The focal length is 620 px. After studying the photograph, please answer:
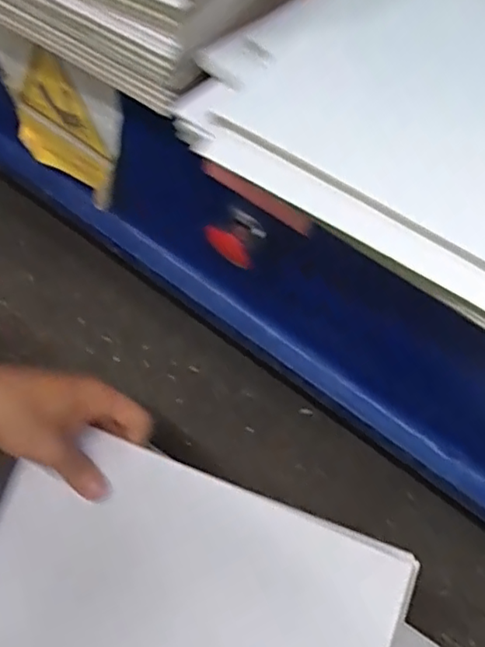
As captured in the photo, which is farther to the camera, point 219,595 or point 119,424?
point 119,424

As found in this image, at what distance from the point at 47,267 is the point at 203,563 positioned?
37.9cm

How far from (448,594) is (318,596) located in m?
0.223

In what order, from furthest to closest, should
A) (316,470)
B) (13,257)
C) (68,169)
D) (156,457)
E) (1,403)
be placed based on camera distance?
(13,257)
(316,470)
(68,169)
(156,457)
(1,403)

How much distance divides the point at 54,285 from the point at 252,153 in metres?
0.426

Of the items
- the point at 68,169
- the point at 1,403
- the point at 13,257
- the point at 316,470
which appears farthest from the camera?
the point at 13,257

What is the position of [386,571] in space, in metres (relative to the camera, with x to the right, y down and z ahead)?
(0.085, 0.145, 0.378)

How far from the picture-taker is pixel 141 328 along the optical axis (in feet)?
2.117

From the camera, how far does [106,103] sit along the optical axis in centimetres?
42.1

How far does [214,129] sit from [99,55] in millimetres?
99

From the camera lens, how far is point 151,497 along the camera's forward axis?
1.519 feet

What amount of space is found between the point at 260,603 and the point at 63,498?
16.2cm

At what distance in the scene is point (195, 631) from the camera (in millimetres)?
423

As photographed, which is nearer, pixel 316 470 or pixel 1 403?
pixel 1 403

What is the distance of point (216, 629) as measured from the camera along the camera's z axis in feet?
1.380

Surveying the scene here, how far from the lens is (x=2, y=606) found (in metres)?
0.464

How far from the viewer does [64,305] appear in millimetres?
658

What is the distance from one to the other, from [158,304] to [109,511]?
0.240 metres

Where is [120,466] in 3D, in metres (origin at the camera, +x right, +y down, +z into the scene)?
(-0.090, 0.105, 0.471)

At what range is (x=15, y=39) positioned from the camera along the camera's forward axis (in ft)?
1.409

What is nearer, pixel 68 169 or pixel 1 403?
pixel 1 403

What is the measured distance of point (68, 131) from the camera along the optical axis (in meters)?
0.495

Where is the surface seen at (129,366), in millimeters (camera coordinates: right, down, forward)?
(-115, 43, 639)
